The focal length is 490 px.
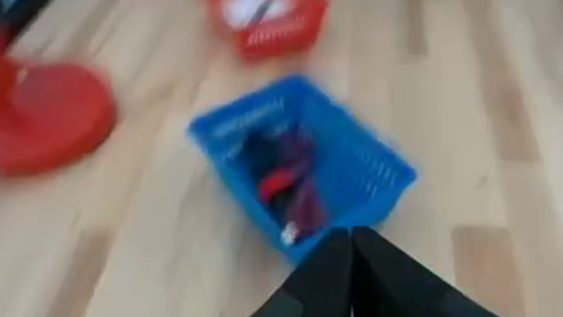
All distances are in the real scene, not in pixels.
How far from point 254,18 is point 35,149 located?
0.276 meters

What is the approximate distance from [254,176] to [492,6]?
418 millimetres

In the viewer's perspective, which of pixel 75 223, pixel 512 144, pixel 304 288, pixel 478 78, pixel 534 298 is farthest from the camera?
pixel 478 78

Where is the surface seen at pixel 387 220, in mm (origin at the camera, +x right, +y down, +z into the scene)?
(87, 51, 397)

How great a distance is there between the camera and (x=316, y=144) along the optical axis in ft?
1.420

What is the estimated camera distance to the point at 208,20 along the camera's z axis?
0.609 metres

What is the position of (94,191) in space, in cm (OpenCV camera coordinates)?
(-15.9, 2.9, 42.9)

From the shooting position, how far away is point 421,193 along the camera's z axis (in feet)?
1.364

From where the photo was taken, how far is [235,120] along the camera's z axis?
41.7cm

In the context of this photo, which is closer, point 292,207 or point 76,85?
point 292,207

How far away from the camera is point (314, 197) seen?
15.17 inches

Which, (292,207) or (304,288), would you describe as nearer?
(304,288)

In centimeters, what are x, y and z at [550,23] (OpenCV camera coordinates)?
(33.2, -16.7, 58.8)

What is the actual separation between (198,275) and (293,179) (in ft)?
0.340

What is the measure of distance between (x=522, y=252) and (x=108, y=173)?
0.353 metres

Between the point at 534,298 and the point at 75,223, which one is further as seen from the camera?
the point at 75,223

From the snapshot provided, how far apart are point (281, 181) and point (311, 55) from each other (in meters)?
0.215

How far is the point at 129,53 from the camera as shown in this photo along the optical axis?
22.25 inches

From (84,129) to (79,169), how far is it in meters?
0.035

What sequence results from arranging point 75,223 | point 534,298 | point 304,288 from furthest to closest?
point 75,223
point 534,298
point 304,288

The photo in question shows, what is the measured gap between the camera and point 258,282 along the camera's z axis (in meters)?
0.364

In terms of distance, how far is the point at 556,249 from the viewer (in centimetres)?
37.3

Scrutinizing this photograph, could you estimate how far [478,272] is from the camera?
0.363 m
